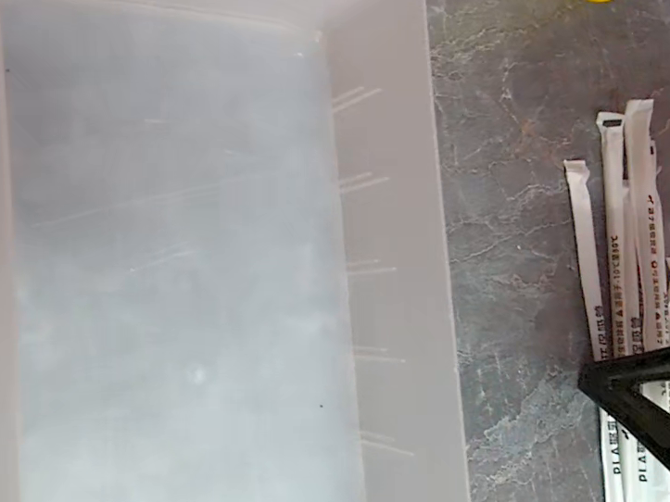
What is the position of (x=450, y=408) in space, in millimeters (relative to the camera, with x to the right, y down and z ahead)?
(39, 55, 255)

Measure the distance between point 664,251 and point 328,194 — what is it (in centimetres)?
28.5

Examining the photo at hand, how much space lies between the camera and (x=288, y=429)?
0.270m

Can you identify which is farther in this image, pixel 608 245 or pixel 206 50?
pixel 608 245

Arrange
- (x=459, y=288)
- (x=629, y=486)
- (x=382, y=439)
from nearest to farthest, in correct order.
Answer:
(x=382, y=439) → (x=459, y=288) → (x=629, y=486)

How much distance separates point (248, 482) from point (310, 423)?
1.50 inches

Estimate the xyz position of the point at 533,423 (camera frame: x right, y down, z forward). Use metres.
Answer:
(0.100, 0.088, 0.383)

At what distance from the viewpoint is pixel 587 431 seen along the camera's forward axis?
0.413 meters

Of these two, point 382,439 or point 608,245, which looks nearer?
point 382,439

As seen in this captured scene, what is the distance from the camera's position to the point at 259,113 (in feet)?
0.904

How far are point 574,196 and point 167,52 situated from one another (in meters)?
0.272

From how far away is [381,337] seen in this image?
0.283 metres

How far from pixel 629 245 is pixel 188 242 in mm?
310

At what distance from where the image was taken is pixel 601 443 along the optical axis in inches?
16.47

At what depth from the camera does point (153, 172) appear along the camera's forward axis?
0.784ft

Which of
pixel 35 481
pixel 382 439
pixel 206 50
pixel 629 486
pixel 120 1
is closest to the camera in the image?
pixel 35 481

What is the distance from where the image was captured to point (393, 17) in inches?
10.69

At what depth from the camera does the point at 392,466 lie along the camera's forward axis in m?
0.279

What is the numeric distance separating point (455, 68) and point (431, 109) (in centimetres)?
11.9

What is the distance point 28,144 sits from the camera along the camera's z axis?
0.207 metres

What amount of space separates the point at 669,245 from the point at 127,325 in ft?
1.284

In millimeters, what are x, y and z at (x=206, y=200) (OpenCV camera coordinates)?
(-54, -19, 253)

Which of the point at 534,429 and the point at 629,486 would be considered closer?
the point at 534,429
